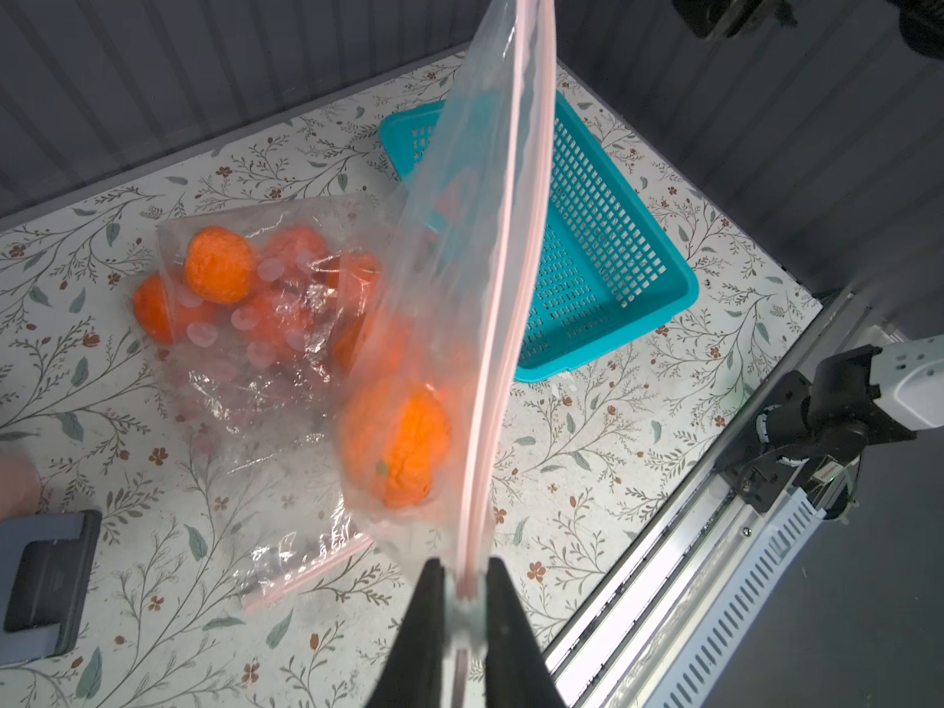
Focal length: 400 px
Quick one: fingertip distance to the orange at column 220, row 256? Spell it out.

thirty-six centimetres

